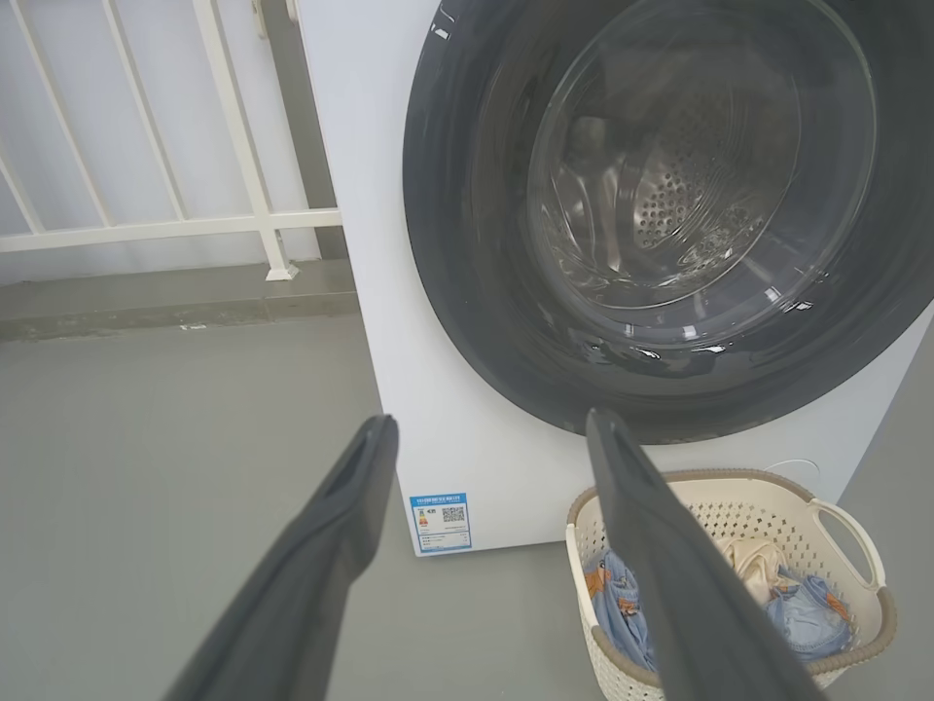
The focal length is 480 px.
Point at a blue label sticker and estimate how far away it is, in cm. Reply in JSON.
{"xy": [439, 509], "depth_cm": 53.8}
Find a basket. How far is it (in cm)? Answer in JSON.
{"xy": [750, 504], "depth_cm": 55.4}
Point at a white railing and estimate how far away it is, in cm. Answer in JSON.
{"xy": [266, 220], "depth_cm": 101.1}
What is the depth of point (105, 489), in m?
0.697
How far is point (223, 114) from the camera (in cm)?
93.5
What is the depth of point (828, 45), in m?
0.340
